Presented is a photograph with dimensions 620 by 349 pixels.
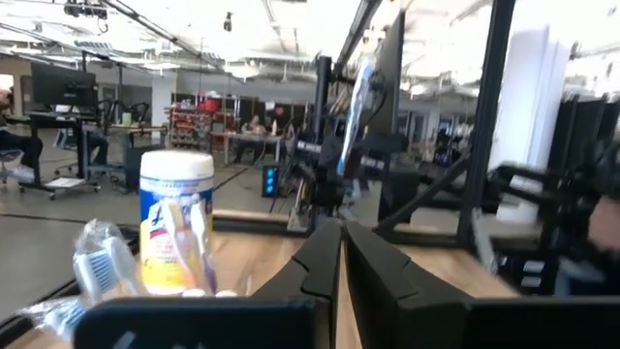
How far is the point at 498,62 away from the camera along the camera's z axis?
653mm

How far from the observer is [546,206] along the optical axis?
2.560 feet

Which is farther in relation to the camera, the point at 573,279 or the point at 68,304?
the point at 573,279

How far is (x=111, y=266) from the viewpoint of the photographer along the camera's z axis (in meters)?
0.207

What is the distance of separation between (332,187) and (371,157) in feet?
0.534

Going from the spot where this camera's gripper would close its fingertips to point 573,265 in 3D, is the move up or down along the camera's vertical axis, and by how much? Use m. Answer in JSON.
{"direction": "down", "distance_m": 0.191}

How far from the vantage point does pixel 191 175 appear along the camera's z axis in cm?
46.2

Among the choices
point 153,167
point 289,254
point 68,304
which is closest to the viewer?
point 68,304

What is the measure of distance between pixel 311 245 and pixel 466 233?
0.775m

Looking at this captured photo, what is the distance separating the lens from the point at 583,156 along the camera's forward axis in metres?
0.717

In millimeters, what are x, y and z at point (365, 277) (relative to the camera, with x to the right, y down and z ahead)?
(13, 25, 78)

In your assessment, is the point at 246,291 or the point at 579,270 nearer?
the point at 246,291

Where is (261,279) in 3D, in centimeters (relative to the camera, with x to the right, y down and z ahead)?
(-9.0, 17.7, 54.3)

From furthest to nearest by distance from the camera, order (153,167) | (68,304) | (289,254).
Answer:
(289,254) > (153,167) > (68,304)

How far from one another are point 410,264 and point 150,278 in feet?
1.626

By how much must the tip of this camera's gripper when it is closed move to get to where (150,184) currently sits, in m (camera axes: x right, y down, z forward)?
(-0.244, -0.009, 0.341)

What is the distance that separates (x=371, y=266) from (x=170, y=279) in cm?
47.3

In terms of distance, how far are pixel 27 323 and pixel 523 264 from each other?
94.9cm

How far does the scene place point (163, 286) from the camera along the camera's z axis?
46.6 centimetres

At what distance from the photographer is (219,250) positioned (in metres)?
0.637

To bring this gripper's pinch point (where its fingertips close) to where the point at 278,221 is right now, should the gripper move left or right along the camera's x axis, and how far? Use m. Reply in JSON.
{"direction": "left", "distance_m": 0.097}

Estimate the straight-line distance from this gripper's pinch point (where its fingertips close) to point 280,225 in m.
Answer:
0.686

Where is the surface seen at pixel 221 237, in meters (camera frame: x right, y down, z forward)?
(-0.208, 0.135, 0.711)

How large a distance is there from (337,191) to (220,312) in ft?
2.397

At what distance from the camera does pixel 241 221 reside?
77.8 centimetres

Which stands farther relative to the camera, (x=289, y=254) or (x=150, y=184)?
(x=289, y=254)

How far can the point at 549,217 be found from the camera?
2.539ft
